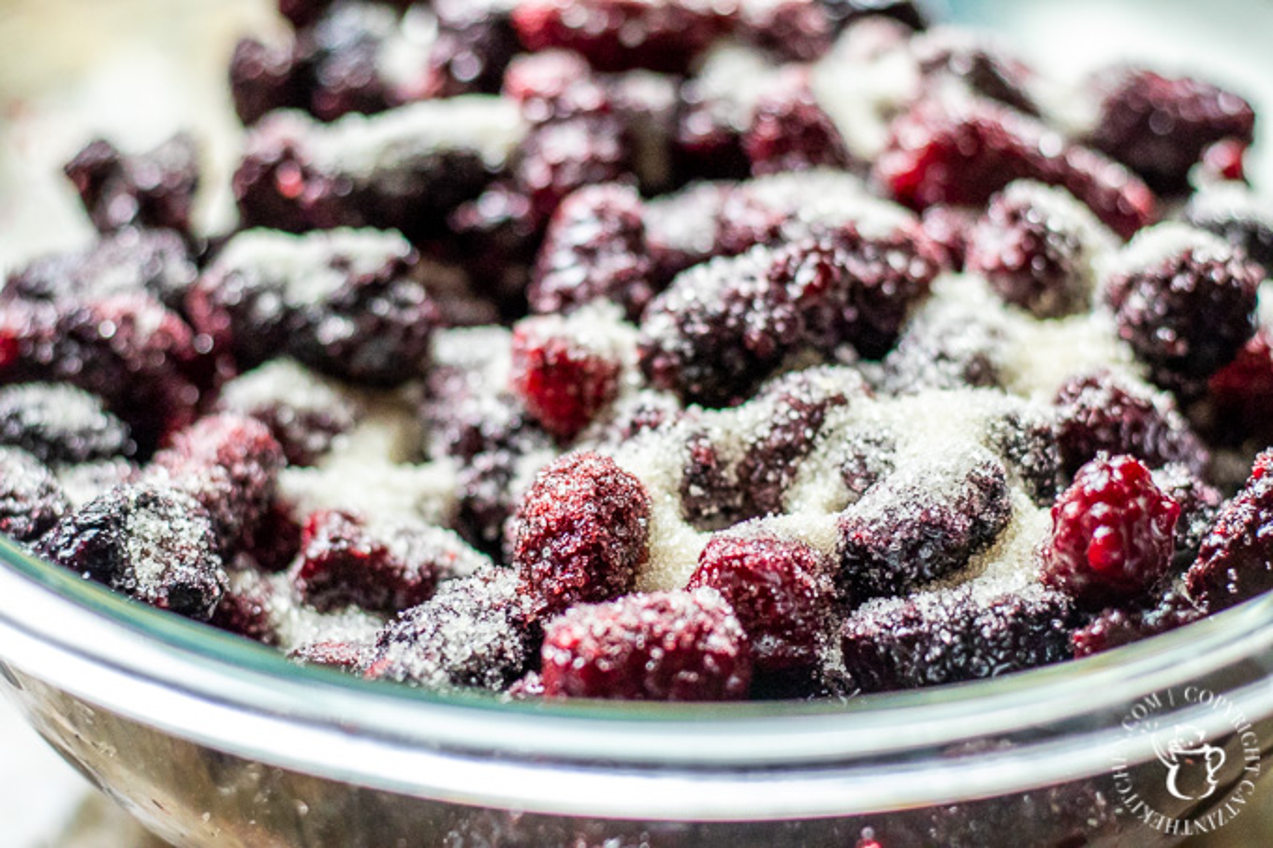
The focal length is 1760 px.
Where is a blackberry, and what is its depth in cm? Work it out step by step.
Position in the image: (953, 639)
Opposite edges: (841, 654), (1073, 622)
Size in pixels = √((1073 − 841)² + (654 − 622)²) = 234 px
Physical size ≈ 2.7 cm
Depth = focal length × physical size ÷ size in pixels = 1760 × 2.7 ÷ 234 = 20.3 cm
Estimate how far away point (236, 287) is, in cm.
28.0
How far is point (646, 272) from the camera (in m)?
0.273
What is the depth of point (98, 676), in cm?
18.2
